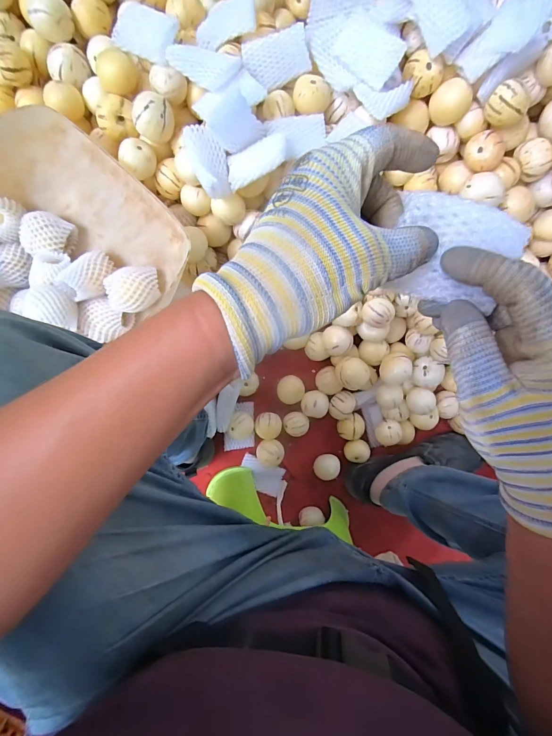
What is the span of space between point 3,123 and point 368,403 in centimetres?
70.5

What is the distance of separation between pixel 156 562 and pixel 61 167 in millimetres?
573

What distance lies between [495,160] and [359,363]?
1.160ft

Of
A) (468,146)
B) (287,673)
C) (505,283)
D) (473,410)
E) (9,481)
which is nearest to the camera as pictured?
(9,481)

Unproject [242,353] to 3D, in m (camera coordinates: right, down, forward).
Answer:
(-0.015, -0.007, 0.165)

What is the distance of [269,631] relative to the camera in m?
0.257

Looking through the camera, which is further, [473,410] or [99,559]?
[99,559]

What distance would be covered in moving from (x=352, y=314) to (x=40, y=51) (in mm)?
597

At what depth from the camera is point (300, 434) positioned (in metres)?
0.667

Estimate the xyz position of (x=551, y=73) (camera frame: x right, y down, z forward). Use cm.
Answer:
(36.3, -38.8, 47.3)

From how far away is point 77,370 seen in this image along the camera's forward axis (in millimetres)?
167

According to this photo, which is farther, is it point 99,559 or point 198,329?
point 99,559

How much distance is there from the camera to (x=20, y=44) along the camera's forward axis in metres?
0.500

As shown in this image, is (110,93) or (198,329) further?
(110,93)

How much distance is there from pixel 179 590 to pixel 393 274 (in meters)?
0.279

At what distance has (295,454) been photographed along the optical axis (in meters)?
0.693

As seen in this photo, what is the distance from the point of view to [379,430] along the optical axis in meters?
0.665

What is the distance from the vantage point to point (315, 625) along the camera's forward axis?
0.860 ft

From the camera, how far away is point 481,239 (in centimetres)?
19.2

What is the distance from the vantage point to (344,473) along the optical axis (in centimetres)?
70.1

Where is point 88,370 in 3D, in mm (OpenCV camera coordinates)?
(-87, 1, 166)

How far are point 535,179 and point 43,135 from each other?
728mm

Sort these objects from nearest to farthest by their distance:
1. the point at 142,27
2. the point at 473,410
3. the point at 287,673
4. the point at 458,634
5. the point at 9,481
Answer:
the point at 9,481 → the point at 473,410 → the point at 287,673 → the point at 458,634 → the point at 142,27
